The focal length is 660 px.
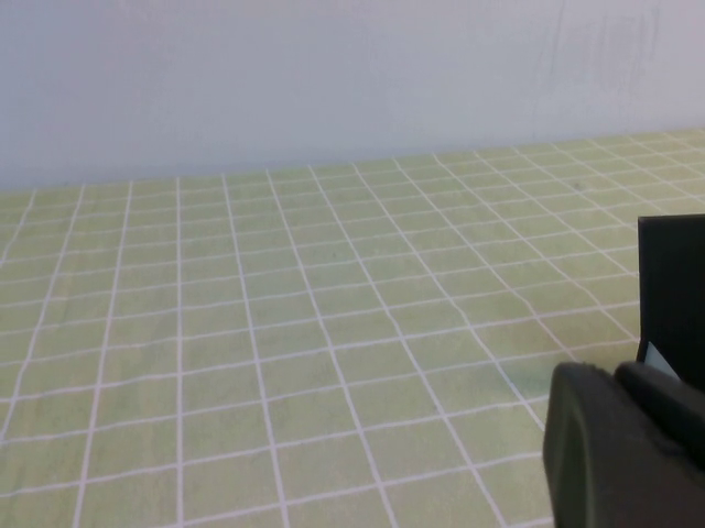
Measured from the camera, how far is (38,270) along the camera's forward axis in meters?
0.618

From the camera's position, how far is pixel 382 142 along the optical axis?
878mm

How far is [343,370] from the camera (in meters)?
0.464

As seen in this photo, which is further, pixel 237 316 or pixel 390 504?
pixel 237 316

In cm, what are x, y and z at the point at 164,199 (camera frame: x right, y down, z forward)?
(-21.4, -8.6, 77.9)

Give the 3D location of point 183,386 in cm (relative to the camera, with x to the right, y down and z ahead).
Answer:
(-11.2, 7.7, 45.3)

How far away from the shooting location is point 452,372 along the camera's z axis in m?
0.460

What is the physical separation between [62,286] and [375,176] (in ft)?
1.325

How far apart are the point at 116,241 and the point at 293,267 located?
196 millimetres

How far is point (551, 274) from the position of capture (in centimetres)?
59.0

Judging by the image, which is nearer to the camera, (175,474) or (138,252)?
(175,474)

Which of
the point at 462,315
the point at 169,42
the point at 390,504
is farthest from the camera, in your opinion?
the point at 169,42

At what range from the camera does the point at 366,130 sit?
865mm

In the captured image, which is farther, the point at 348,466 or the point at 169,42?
the point at 169,42

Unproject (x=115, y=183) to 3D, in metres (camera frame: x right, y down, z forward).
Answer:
(-0.289, -0.112, 0.831)

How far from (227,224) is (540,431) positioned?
16.43 inches

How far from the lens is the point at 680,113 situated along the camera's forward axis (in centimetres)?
94.6

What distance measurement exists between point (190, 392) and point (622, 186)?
0.569 m

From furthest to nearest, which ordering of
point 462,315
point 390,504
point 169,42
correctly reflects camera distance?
point 169,42
point 462,315
point 390,504

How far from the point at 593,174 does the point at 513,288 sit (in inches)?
12.99

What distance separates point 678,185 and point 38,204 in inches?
29.05

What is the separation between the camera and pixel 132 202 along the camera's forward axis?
77.0cm

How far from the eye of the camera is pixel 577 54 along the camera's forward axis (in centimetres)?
87.4
